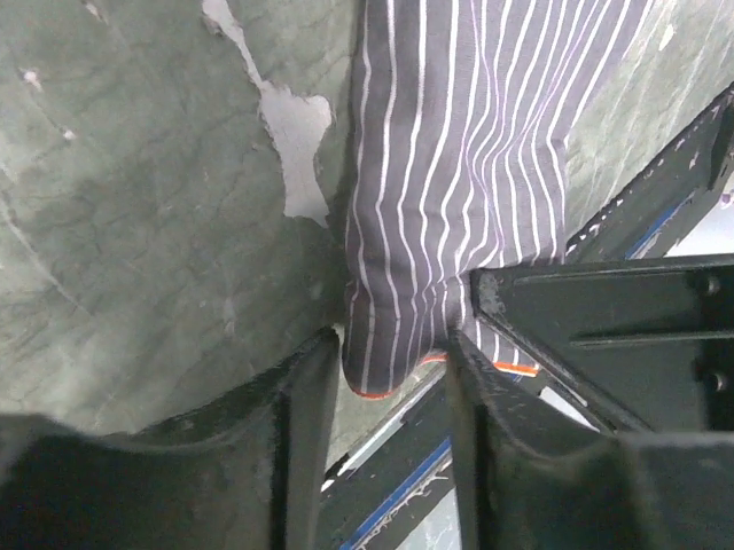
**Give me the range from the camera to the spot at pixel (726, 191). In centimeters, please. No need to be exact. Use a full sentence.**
The z-distance from the camera to the spot at pixel (726, 191) is 38 centimeters.

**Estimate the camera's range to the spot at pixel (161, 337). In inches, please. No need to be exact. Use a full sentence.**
The estimated depth of the spot at pixel (161, 337) from the camera is 5 inches.

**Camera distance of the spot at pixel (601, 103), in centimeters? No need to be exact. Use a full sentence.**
From where the picture was taken, the spot at pixel (601, 103) is about 19 centimeters away.

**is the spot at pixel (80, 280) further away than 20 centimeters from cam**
No

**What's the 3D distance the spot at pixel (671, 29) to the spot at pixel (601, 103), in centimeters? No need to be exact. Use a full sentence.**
The actual distance between the spot at pixel (671, 29) and the spot at pixel (601, 103) is close to 5 centimeters.

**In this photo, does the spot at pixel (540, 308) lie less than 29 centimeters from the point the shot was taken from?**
Yes

